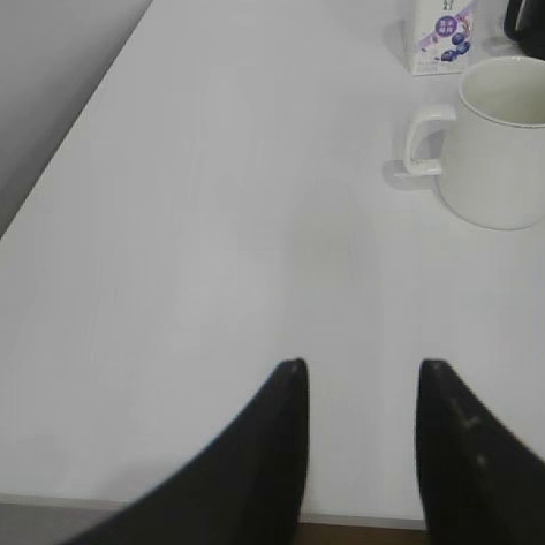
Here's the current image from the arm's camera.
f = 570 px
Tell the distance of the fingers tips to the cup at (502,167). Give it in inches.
approximately 10.8 inches
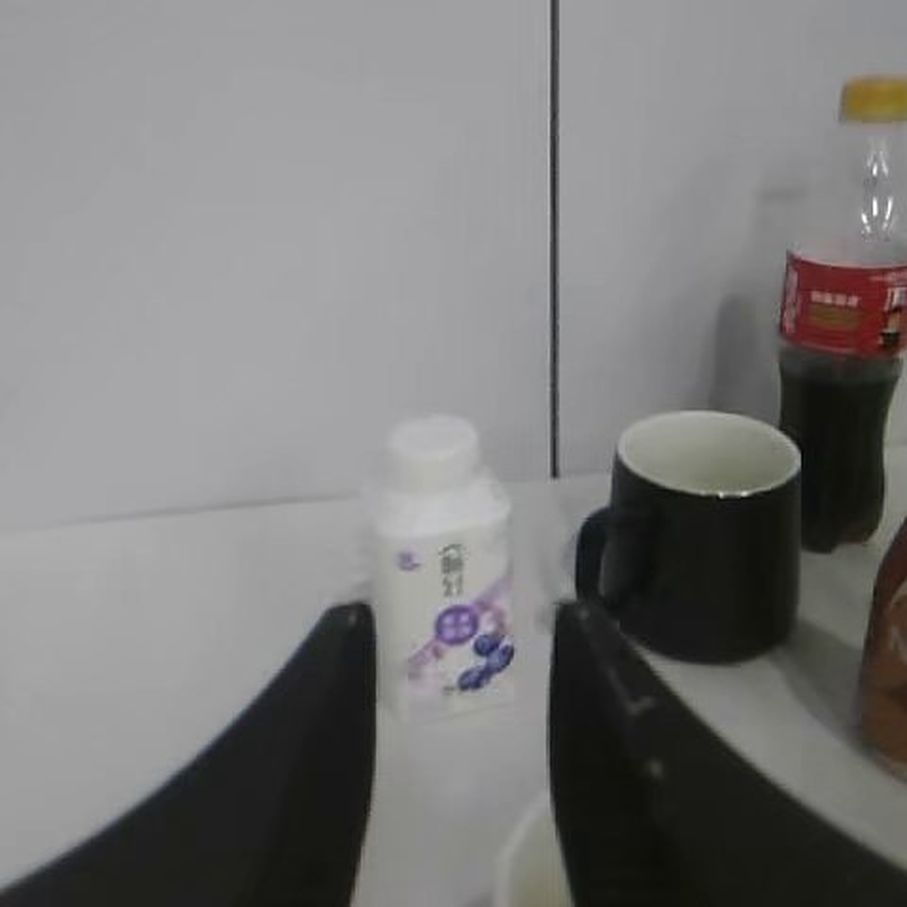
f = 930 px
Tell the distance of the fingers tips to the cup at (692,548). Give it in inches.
approximately 11.9 inches
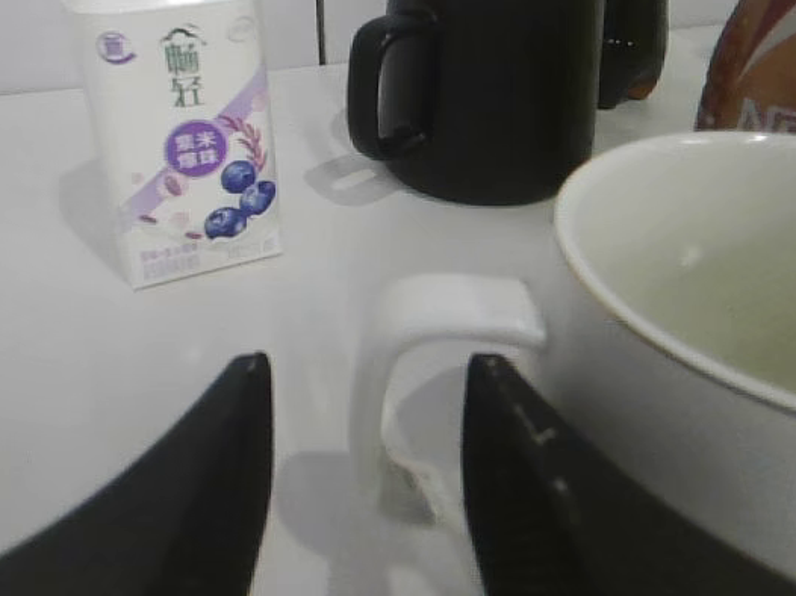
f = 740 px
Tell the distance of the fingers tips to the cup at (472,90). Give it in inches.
approximately 6.9 inches
